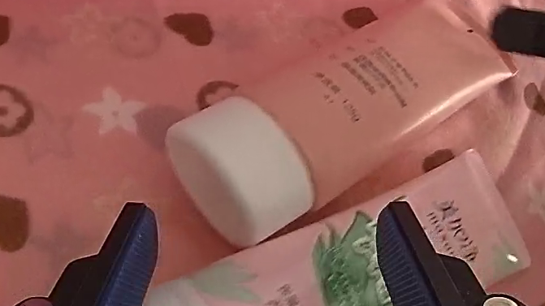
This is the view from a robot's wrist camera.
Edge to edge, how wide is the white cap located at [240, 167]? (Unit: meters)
0.034 m
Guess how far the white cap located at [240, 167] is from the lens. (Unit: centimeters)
13.2 cm
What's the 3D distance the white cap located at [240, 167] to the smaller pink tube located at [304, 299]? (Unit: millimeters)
39 mm
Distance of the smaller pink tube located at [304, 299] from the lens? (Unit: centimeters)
11.7 cm
